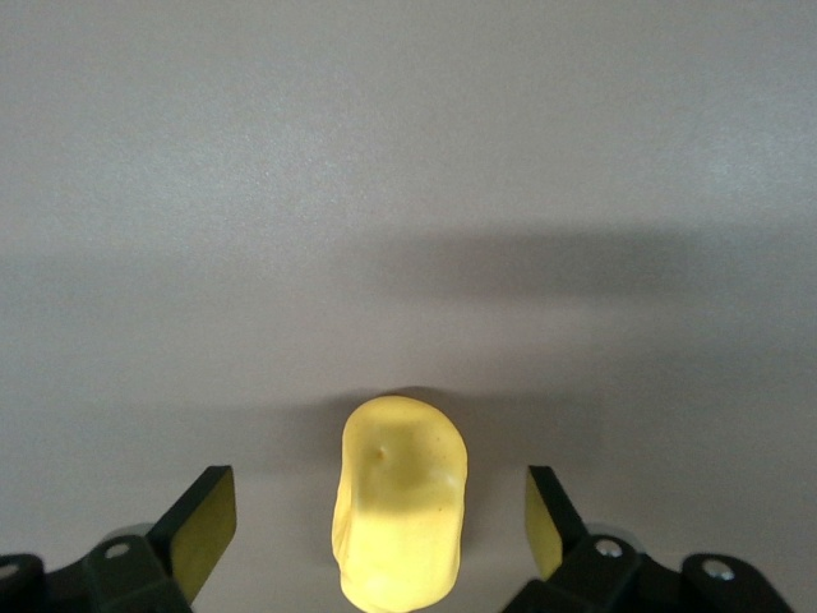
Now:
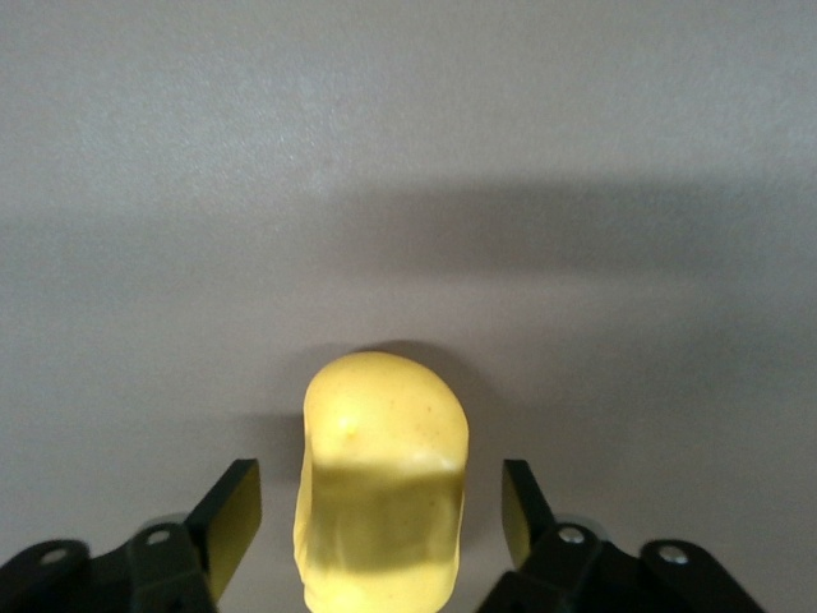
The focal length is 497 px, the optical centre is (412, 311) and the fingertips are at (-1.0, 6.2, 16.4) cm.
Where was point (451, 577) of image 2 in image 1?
[454, 570]
